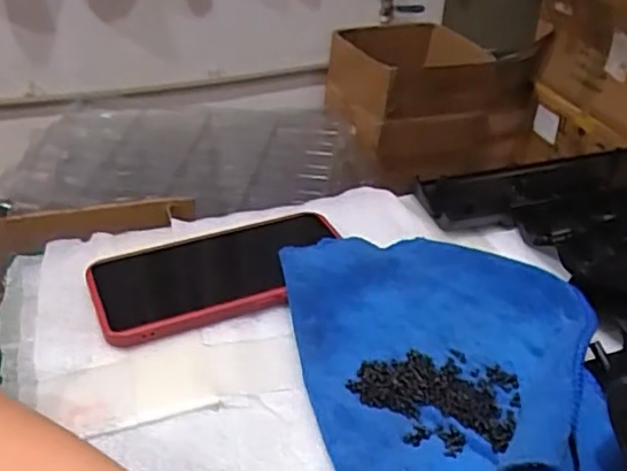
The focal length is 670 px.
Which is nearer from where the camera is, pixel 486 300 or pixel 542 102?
pixel 486 300

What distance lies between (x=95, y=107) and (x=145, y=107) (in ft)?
0.44

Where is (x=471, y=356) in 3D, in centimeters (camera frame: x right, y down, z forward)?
(8.8, 6.7, 37.3)

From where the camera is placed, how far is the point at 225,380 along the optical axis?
14.15 inches

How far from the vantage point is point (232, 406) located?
34.9cm

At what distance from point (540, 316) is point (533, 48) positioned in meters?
1.39

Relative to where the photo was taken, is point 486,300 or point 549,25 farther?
point 549,25

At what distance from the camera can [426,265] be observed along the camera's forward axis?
425 millimetres

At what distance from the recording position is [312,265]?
42.0cm

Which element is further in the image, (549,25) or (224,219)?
(549,25)

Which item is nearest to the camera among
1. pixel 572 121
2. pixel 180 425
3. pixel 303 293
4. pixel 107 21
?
pixel 180 425

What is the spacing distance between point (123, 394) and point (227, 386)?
0.179ft

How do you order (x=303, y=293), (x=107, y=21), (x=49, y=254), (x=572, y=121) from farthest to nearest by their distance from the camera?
(x=572, y=121) > (x=107, y=21) > (x=49, y=254) > (x=303, y=293)

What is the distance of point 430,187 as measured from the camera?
52.3cm

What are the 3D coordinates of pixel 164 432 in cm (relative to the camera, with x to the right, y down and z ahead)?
(-7.5, 9.9, 33.6)

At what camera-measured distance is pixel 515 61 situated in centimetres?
163.8

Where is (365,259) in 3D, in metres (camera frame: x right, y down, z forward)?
(0.034, 0.015, 0.430)

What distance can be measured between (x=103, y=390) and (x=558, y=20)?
1531 mm

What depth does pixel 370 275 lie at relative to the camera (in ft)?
1.39

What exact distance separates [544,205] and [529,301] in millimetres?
110

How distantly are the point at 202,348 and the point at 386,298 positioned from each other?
0.375 feet

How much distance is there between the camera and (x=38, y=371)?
0.37m

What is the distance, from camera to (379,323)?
1.295ft
